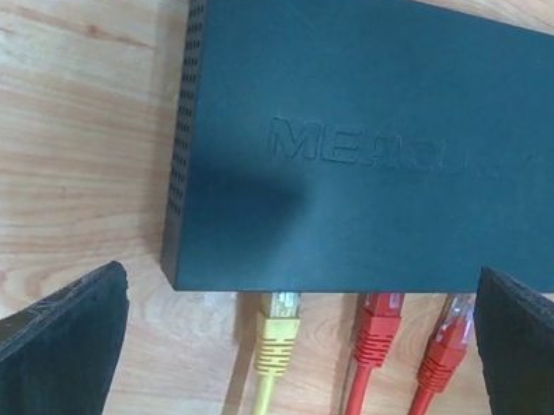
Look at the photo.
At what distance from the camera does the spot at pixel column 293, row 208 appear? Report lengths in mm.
193 millimetres

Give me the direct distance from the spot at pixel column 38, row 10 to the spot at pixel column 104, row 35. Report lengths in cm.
1.9 centimetres

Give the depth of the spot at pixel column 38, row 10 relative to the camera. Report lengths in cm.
18.0 centimetres

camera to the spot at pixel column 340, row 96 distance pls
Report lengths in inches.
7.5 inches

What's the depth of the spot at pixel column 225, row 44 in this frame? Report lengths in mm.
175 millimetres

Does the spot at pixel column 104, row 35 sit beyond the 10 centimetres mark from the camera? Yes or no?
yes

